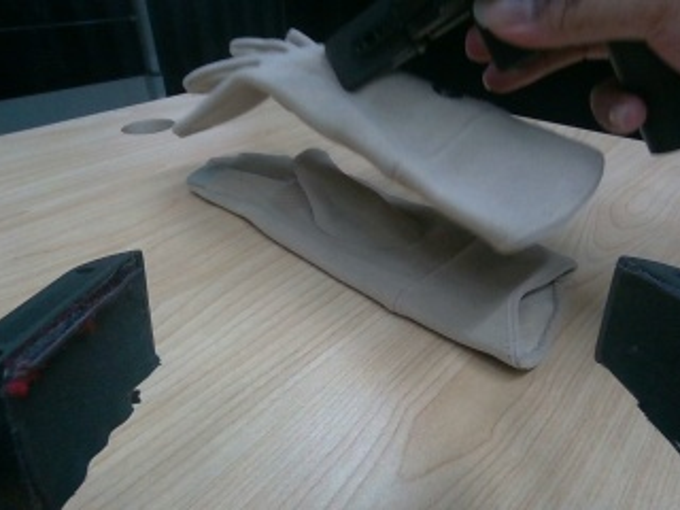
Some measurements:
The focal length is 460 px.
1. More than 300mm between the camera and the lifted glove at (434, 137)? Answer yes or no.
no
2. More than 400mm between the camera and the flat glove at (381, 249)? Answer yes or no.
no
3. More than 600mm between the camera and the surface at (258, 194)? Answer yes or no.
no
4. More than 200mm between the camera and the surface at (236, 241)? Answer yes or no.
yes
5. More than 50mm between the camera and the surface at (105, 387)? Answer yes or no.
yes
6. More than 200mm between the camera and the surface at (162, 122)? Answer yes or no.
yes
